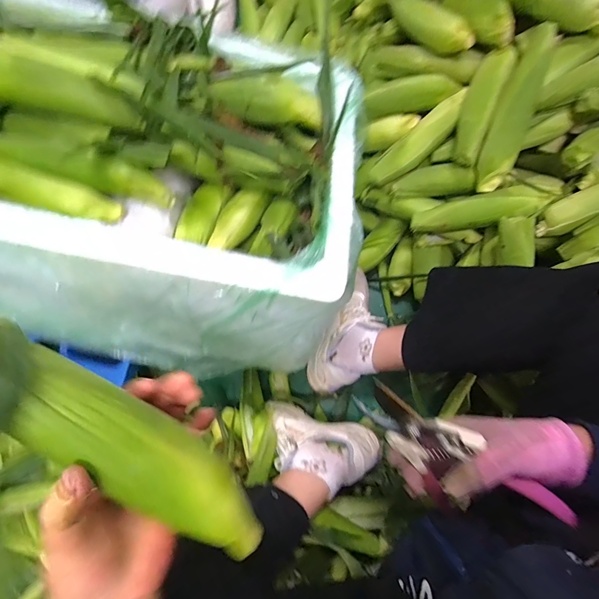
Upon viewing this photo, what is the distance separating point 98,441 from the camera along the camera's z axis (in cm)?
19.4

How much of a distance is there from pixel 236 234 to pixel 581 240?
552mm

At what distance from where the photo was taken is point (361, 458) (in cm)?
56.6

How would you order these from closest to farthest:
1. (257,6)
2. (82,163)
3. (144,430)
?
1. (144,430)
2. (82,163)
3. (257,6)

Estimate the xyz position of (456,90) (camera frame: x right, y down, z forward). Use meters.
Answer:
(0.274, -0.365, 0.581)

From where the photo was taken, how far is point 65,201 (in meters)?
0.432

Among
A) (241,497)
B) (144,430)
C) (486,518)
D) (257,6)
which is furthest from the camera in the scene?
(257,6)

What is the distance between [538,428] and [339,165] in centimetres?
37.8

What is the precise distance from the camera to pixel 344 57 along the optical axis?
84.2 cm

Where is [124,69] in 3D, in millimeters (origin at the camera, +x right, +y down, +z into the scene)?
(-249, -328, 472)

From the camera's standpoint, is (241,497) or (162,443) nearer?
(162,443)

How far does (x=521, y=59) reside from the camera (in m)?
0.533

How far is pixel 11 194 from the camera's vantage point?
417mm

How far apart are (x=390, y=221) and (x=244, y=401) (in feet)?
1.555

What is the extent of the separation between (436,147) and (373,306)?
347 millimetres

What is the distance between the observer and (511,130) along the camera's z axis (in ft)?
1.777

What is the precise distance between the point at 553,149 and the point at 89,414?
81.8cm

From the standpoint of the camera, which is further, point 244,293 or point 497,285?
point 497,285

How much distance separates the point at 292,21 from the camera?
33.71 inches

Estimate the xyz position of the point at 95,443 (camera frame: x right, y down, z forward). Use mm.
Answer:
(-119, 84, 194)

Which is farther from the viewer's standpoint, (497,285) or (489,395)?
(489,395)

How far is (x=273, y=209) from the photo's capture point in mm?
523

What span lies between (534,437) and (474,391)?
409 millimetres
